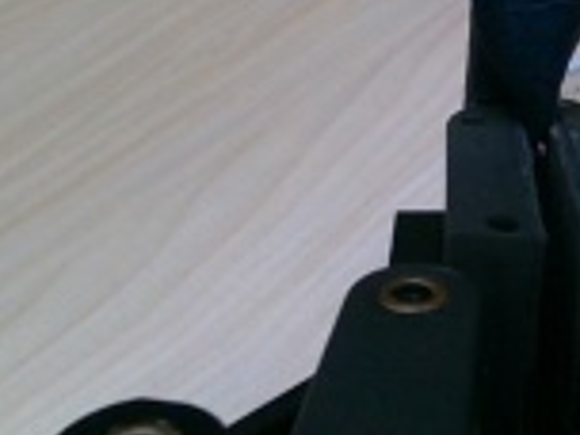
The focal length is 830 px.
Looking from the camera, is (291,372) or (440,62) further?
(440,62)

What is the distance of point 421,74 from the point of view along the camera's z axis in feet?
1.051

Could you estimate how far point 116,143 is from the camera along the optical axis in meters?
0.332

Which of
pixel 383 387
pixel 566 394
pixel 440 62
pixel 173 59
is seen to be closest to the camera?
pixel 383 387

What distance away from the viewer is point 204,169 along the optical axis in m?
0.318

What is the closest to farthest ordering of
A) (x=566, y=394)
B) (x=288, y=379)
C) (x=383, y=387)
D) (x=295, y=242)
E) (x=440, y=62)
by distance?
1. (x=383, y=387)
2. (x=566, y=394)
3. (x=288, y=379)
4. (x=295, y=242)
5. (x=440, y=62)

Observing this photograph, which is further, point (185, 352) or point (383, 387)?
point (185, 352)

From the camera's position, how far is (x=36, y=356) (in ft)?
0.968

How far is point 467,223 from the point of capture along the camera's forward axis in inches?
3.31

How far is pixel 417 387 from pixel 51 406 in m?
0.240

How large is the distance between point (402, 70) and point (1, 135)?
0.507 ft

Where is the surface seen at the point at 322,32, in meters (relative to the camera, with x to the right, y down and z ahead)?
(0.014, -0.076, 0.341)

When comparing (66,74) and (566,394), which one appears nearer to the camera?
(566,394)

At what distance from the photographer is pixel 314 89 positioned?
0.327 m

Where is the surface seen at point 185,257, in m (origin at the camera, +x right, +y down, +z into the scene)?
(-0.034, 0.013, 0.301)

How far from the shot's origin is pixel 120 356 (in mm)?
289

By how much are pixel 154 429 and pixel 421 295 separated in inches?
1.00

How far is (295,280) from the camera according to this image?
288mm

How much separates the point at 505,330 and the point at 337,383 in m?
0.026

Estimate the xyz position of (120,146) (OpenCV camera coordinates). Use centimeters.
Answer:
(-6.1, -2.7, 33.1)

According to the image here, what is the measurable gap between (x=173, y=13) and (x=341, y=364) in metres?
0.313

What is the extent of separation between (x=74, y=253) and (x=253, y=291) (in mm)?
66

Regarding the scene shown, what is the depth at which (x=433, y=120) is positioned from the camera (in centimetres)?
30.8
